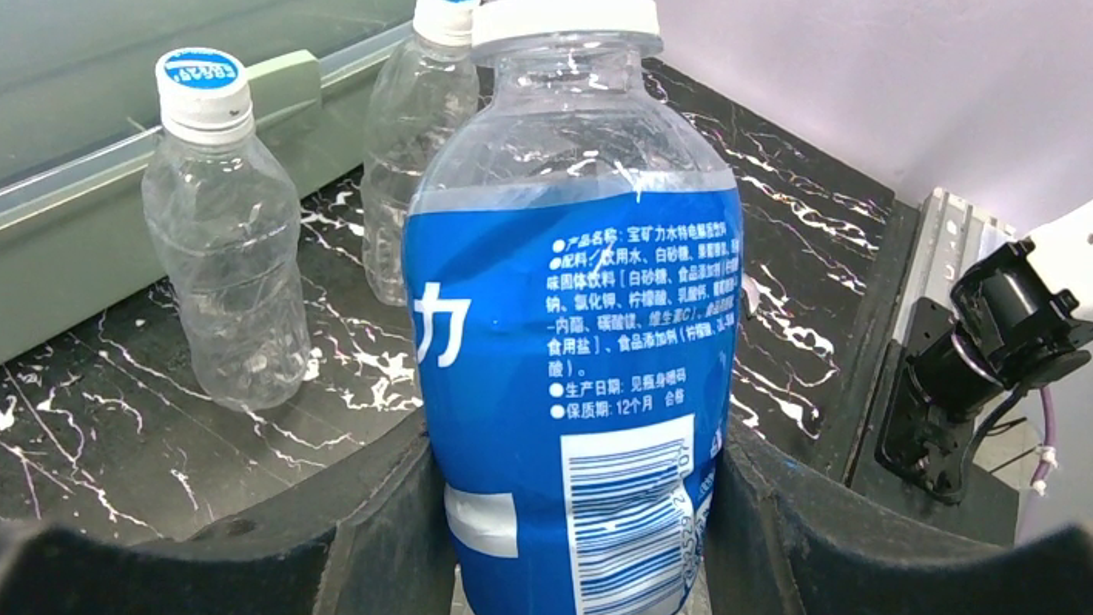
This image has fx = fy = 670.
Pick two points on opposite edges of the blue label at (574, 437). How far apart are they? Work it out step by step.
Actual size: about 4.5 cm
Endpoints: (435, 451), (725, 422)
Size in the image = sqrt((725 - 435)^2 + (451 - 422)^2) = 291 px
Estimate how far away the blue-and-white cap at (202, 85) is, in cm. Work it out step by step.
Actual size: about 3.6 cm
Endpoints: (197, 48), (211, 144)
Size in the image = sqrt((211 - 197)^2 + (144 - 48)^2) = 97 px
Depth = focal length * actual size / size in the image = 670 * 3.6 / 97 = 24.9 cm
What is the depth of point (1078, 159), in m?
0.65
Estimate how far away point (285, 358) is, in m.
0.37
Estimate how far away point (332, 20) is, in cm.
40.2
